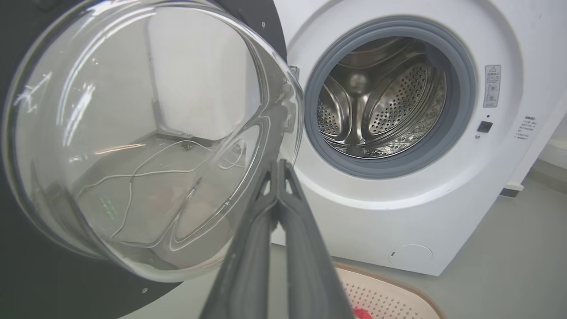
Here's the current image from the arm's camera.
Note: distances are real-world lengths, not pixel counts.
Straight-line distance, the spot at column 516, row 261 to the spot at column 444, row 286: 35 cm.
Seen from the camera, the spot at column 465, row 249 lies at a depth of 75 cm.
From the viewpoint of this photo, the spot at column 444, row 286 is 63 cm away.
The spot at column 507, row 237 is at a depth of 82 cm.
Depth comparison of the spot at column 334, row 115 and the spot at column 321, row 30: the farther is the spot at column 334, row 115.
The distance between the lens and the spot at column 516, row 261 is 71 cm.
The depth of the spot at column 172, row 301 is 53 cm.
